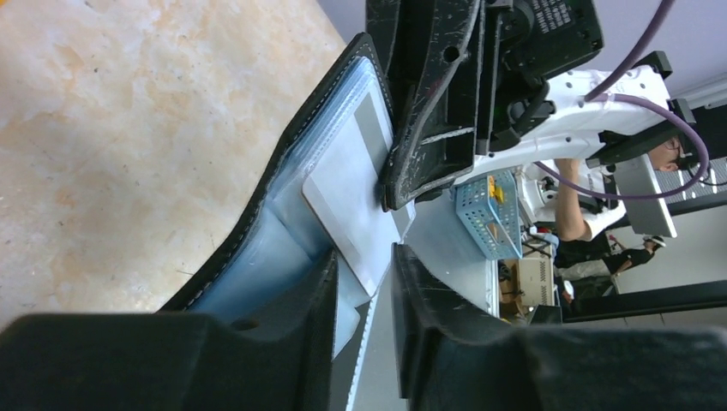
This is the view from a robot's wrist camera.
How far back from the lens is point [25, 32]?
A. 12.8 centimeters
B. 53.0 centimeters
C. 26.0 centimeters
C
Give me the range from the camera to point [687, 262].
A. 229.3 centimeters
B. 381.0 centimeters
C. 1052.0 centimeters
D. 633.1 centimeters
B
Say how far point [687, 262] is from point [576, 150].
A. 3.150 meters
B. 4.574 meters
B
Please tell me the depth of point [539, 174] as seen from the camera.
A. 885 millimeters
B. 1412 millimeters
B
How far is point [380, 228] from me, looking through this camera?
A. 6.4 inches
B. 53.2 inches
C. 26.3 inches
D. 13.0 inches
A
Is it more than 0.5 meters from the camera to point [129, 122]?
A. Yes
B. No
B
